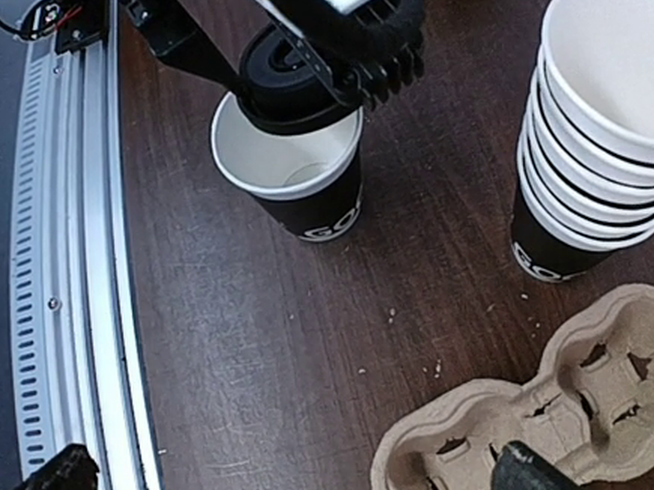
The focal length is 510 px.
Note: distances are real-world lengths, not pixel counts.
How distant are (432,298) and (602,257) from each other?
0.12m

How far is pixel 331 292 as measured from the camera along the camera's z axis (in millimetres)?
354

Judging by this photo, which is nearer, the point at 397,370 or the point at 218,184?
the point at 397,370

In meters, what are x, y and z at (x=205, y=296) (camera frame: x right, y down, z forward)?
(-0.089, 0.039, 0.369)

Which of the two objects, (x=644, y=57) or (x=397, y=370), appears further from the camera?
(x=397, y=370)

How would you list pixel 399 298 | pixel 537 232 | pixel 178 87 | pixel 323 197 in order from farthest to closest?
pixel 178 87, pixel 399 298, pixel 323 197, pixel 537 232

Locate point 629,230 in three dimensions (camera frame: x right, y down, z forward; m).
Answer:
(0.140, -0.004, 0.208)

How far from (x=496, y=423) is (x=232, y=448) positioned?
0.17 metres

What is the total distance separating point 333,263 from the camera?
1.184 feet

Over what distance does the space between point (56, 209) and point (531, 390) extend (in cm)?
41.0

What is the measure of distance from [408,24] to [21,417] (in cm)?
40.6

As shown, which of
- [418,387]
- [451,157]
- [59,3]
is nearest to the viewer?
[418,387]

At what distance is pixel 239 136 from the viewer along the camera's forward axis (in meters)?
0.29

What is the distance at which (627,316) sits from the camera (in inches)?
11.06

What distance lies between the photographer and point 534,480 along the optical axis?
81 mm

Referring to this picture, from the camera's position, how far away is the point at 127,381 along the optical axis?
356 millimetres

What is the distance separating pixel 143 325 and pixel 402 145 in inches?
9.50

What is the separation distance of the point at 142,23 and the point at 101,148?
285 millimetres

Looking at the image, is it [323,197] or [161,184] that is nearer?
[323,197]

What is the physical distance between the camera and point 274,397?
1.097 ft

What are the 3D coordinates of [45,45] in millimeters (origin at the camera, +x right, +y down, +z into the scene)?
(-337, -237, 516)

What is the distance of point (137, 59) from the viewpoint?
473 millimetres

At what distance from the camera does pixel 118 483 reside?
0.33m
